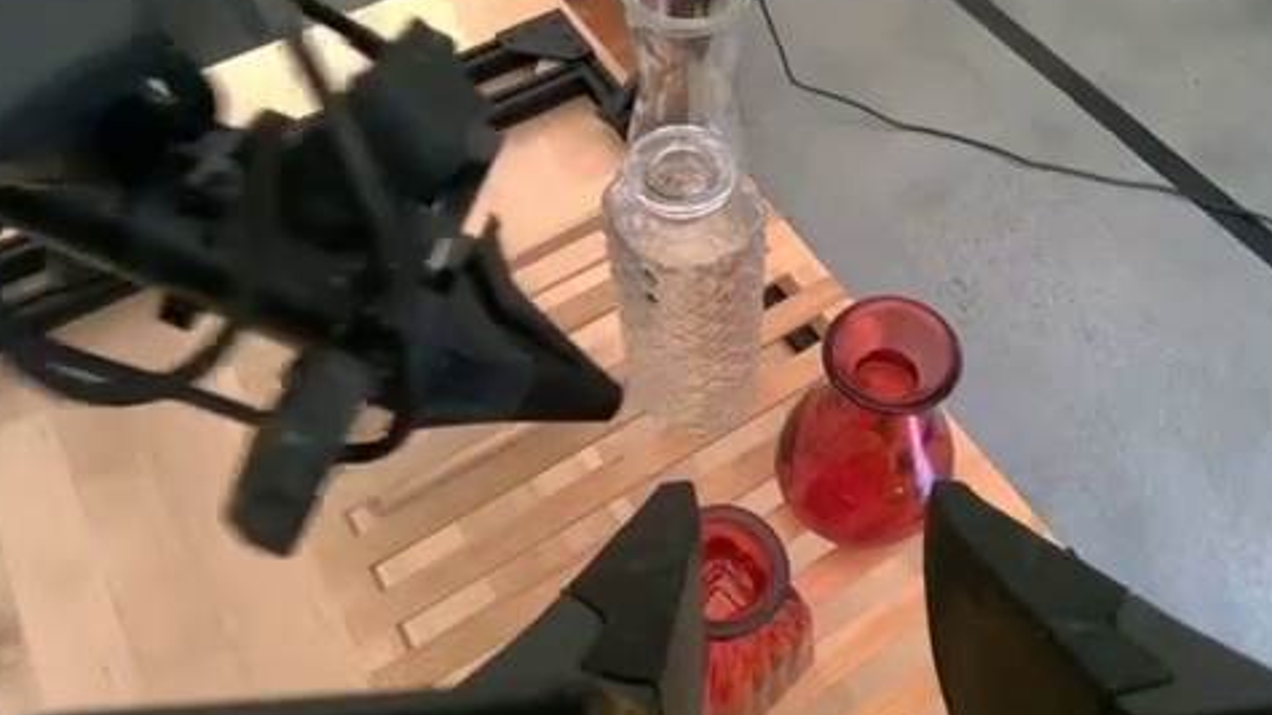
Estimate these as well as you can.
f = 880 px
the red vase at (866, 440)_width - 5.5 cm
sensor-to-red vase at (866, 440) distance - 29.7 cm
